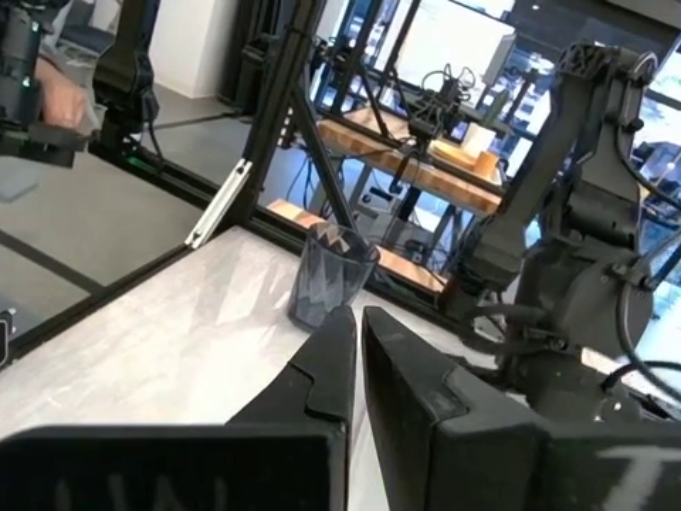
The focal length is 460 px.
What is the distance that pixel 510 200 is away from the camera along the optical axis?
606mm

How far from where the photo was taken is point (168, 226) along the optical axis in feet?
2.113

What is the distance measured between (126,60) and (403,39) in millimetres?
2238

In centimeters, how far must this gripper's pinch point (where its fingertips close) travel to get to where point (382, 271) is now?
61.8

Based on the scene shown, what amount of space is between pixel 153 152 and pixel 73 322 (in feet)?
1.407

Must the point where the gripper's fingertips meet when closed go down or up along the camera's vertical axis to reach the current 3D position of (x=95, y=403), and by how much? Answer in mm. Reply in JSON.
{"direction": "down", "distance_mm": 101}

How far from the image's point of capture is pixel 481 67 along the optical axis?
2.917m

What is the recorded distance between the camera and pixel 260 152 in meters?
0.674

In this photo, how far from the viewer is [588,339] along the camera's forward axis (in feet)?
1.154

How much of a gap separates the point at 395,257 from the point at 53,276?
1.726ft

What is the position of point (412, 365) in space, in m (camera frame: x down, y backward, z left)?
(0.018, -0.074, -0.011)

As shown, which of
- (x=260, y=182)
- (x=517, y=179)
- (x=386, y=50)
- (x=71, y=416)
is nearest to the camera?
(x=71, y=416)

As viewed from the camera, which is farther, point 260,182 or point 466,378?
point 260,182

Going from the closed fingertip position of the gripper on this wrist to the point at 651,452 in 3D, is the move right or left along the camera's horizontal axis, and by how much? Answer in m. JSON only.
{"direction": "right", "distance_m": 0.017}

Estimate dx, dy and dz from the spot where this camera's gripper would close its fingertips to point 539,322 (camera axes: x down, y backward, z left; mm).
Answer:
(36, -270, -155)

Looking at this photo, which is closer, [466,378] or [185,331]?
[466,378]

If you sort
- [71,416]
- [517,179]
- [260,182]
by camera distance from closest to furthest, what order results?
[71,416] → [517,179] → [260,182]

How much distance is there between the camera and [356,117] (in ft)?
6.774

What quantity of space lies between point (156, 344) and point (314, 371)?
41.4 centimetres

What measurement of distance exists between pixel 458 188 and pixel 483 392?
1.617m

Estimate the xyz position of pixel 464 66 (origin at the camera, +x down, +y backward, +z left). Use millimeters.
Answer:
(-1184, -2897, -774)

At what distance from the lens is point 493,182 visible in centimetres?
168.0

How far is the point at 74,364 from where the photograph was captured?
0.384 meters

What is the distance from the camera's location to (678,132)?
4.198 m

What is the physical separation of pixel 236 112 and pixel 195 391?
470.5 centimetres

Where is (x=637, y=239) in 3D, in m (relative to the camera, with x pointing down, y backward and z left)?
(-0.013, -0.373, -0.237)

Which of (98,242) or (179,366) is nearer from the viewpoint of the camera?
(179,366)
